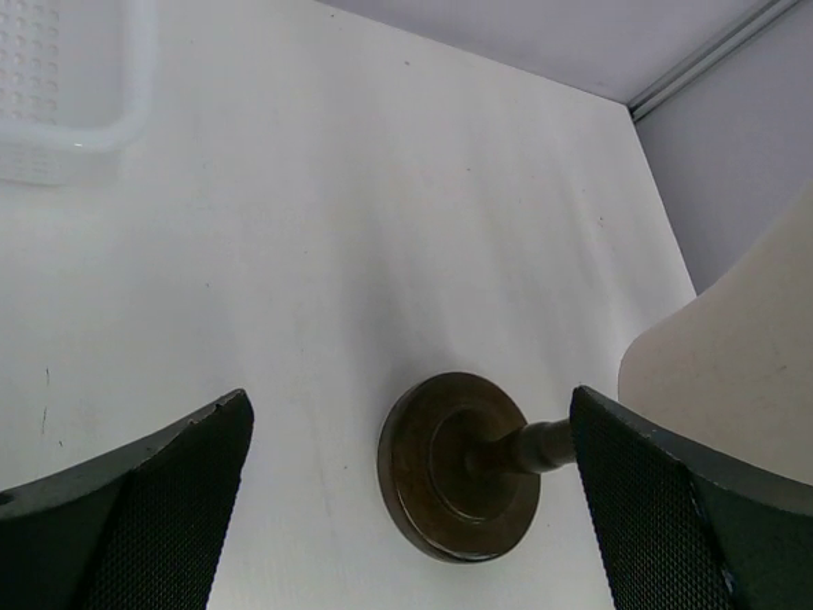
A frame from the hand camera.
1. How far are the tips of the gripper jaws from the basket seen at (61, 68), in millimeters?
about 393 millimeters
